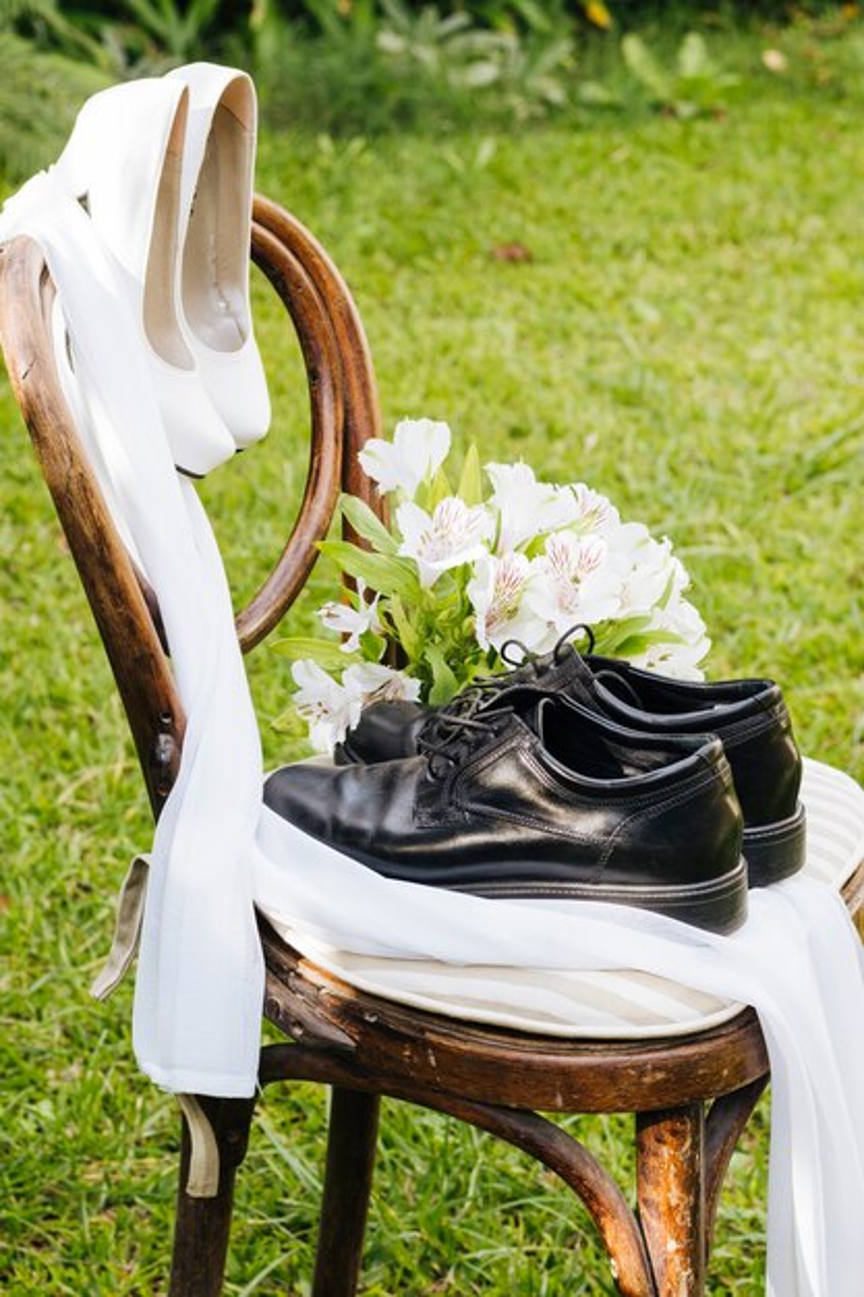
Measured across, the black dress shoe located at (537,811) comes to 0.11 m.
For the black dress shoe located at (537,811) versus the white flower located at (344,697), the larger object is the black dress shoe.
The object referred to as the white high heel shoe located at (148,245) is roughly 0.24 m long.
The black dress shoe located at (537,811) sits 1.54 m from the camera.
